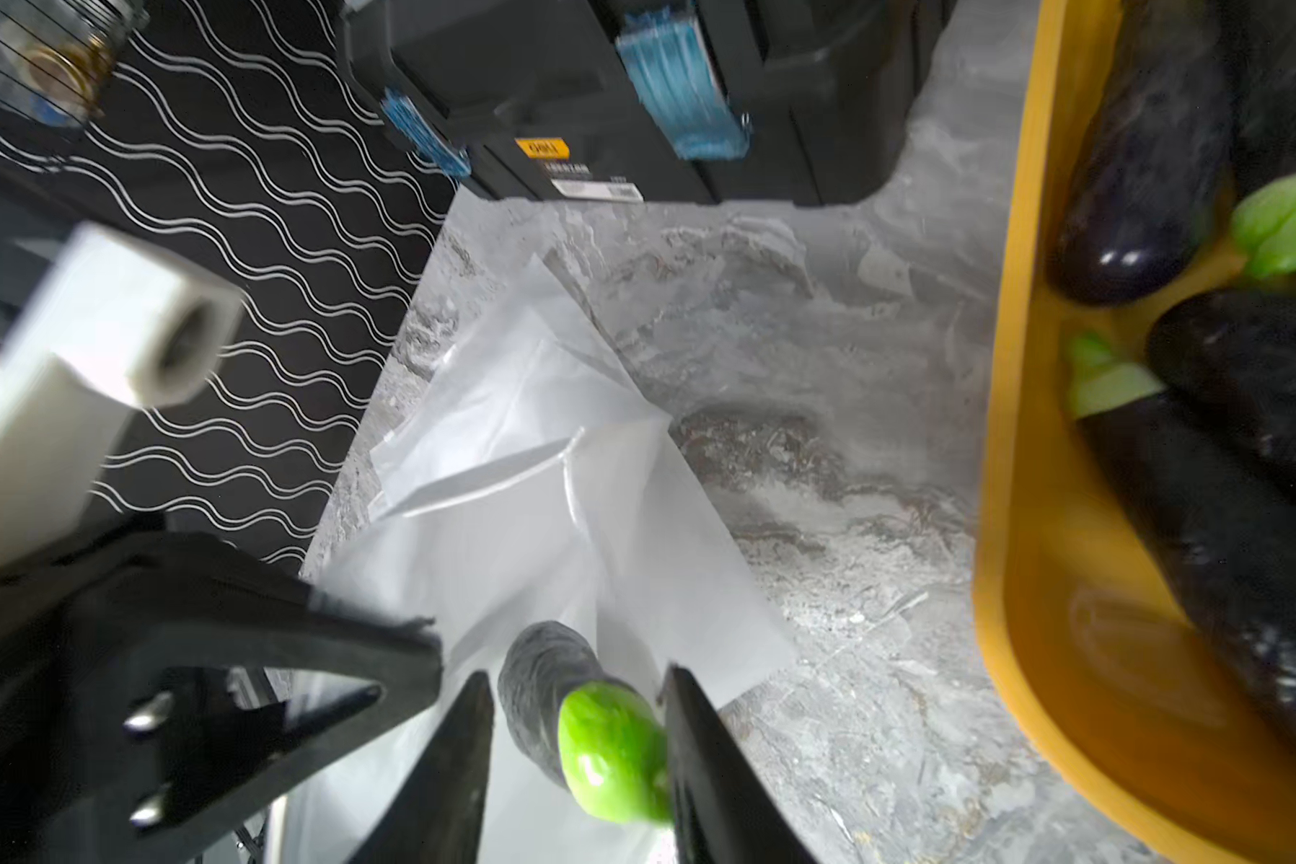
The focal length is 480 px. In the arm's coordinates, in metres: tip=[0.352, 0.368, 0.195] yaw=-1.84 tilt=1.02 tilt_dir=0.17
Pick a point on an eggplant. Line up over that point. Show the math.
Eggplant: at (612, 746)
Going straight down, the gripper lands at: (803, 674)
Error right in the picture ≈ 0.010 m (measured in the arm's xy plane; from this camera angle, the point appears left of the landing spot)
Error up in the picture ≈ -0.006 m
Picture right, in the arm's axes = (cos(yaw), sin(yaw)) = (cos(-1.84), sin(-1.84)) = (-0.266, -0.964)
Picture up, in the arm's axes = (-sin(yaw), cos(yaw)) = (0.964, -0.266)
Move = error right * picture right + error up * picture up = 0.010 * (-0.266, -0.964) + (-0.006) * (0.964, -0.266) = (-0.008, -0.008) m
New position = tip + move = (0.352, 0.368) + (-0.008, -0.008) = (0.344, 0.360) m
Distance to move = sqrt((-0.008)^2 + (-0.008)^2) = 0.011 m
Lined up already (within 0.02 m)? 0.011 < 0.02, so yes
